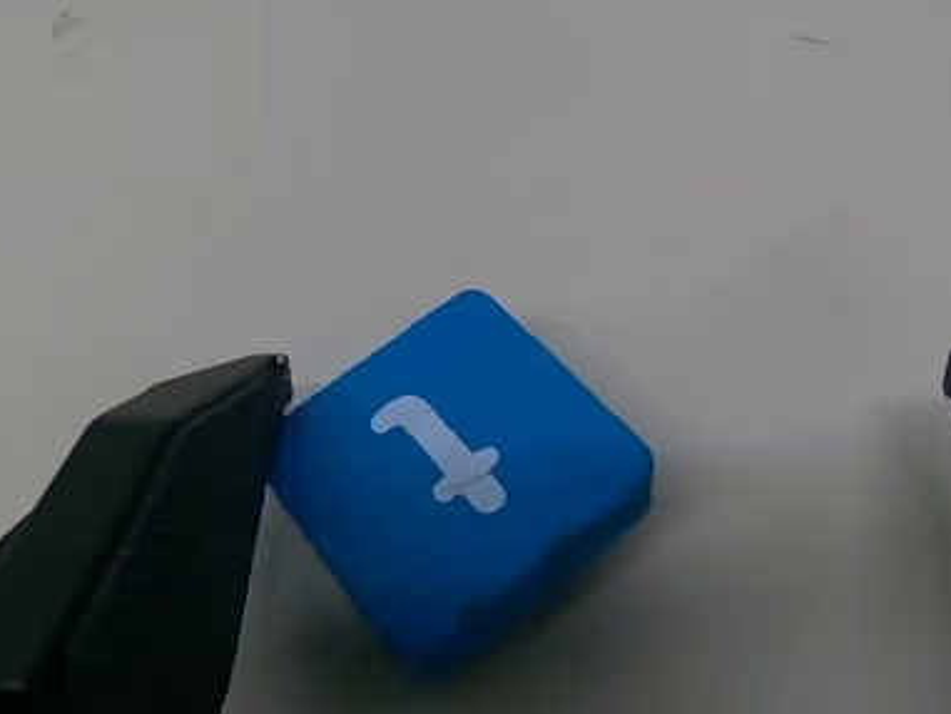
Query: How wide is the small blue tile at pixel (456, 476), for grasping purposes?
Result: 30 mm.
